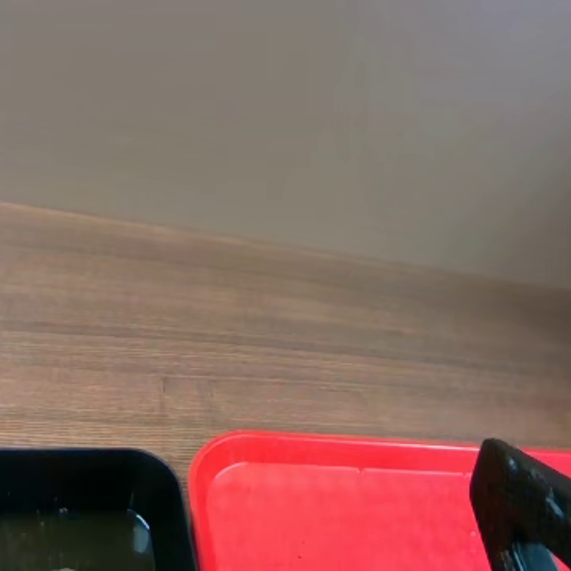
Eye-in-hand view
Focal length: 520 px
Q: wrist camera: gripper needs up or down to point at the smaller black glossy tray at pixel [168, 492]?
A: Down
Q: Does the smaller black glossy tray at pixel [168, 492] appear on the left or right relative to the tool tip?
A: Left
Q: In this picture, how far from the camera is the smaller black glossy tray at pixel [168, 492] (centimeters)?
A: Approx. 25.8 cm
